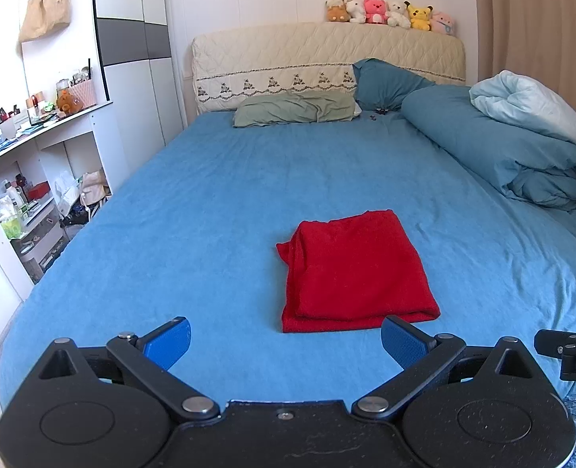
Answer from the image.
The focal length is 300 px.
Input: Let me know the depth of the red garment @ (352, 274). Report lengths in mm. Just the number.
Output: 480
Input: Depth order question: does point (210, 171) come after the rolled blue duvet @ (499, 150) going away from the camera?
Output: yes
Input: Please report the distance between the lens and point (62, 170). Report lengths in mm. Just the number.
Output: 1087
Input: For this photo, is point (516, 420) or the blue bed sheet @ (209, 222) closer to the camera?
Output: point (516, 420)
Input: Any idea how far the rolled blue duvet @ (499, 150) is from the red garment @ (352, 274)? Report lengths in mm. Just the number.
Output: 627
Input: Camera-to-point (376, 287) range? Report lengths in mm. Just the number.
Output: 451
